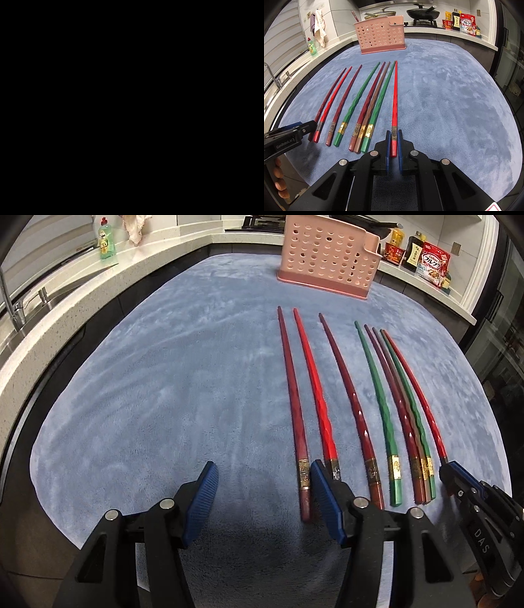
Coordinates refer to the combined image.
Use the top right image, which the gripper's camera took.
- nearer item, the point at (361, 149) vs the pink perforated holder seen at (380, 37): The point at (361, 149).
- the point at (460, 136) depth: 11.1 centimeters.
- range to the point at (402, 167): 6.2 centimeters.
